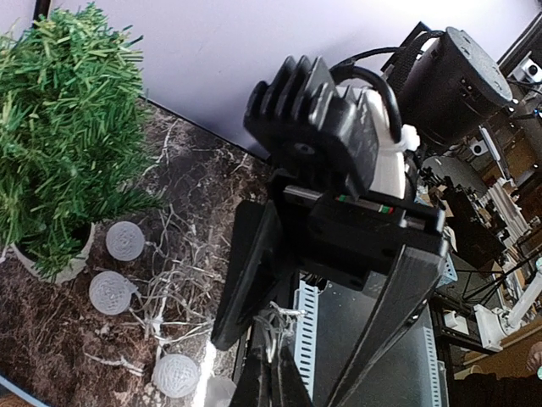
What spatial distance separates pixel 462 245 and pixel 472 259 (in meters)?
0.38

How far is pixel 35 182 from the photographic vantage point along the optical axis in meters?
0.15

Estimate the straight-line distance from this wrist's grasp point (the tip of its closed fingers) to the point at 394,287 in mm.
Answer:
58

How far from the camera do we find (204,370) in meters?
0.31

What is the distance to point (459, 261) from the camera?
2847mm

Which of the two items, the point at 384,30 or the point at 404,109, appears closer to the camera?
the point at 404,109

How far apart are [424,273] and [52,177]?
200 mm

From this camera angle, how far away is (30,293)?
0.25m

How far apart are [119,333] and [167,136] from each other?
37.5 cm

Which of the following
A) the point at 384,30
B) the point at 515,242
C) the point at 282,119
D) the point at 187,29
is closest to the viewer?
the point at 282,119

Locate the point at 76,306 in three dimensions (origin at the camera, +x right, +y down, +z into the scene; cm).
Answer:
(-22.0, 12.0, 27.9)

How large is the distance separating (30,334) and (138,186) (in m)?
0.28

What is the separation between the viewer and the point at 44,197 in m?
0.14

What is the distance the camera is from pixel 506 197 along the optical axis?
3.52 m

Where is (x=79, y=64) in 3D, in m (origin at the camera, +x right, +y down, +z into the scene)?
(-0.101, -0.077, 0.124)

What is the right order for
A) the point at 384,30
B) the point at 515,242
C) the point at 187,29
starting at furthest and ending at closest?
the point at 515,242 > the point at 187,29 > the point at 384,30

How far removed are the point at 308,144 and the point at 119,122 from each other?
16.0 centimetres

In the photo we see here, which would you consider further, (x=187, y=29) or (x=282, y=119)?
(x=187, y=29)

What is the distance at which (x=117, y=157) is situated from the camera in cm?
20.8

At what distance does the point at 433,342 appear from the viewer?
564 millimetres

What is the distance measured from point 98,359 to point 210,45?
0.59 m

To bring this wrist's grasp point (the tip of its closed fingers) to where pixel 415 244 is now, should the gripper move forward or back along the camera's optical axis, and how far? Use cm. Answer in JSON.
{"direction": "forward", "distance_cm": 2.1}

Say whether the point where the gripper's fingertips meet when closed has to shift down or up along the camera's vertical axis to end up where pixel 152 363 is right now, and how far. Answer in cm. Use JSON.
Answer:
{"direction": "down", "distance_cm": 13.1}

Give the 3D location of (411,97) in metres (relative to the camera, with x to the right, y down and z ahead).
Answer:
(0.088, -0.064, 0.151)

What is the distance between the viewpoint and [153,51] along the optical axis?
0.57 metres

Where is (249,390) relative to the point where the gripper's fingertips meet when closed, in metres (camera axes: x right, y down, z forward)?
(-0.006, -0.006, -0.028)

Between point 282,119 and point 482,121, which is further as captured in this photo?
point 482,121
